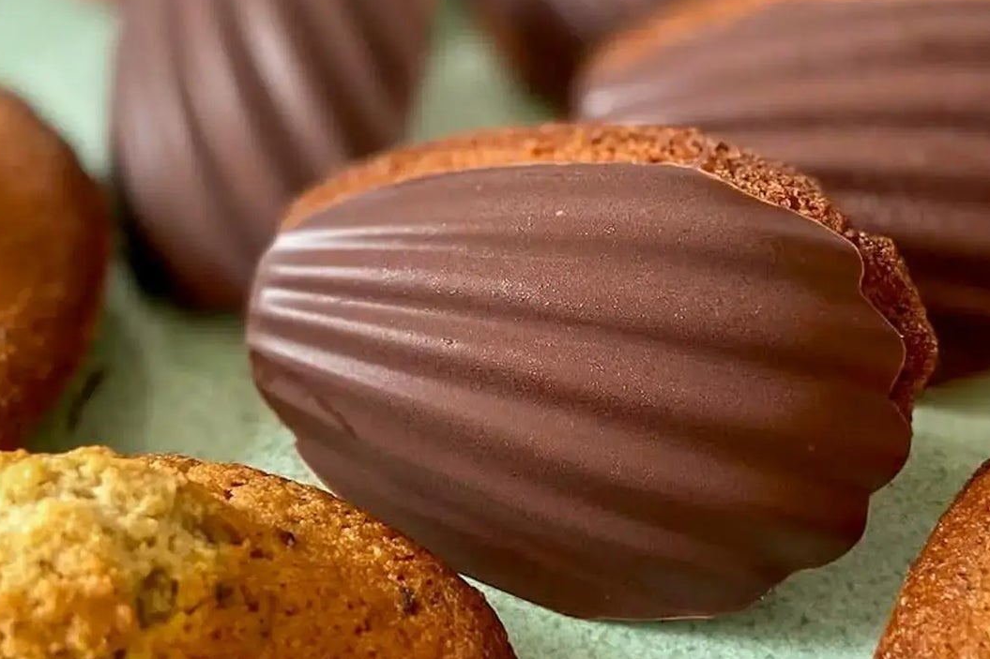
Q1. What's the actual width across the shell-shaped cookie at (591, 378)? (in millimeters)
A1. 48 millimeters

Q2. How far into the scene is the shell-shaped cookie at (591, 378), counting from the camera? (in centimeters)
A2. 22.0 centimeters

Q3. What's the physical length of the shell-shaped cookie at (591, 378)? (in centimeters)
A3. 7.0 centimeters

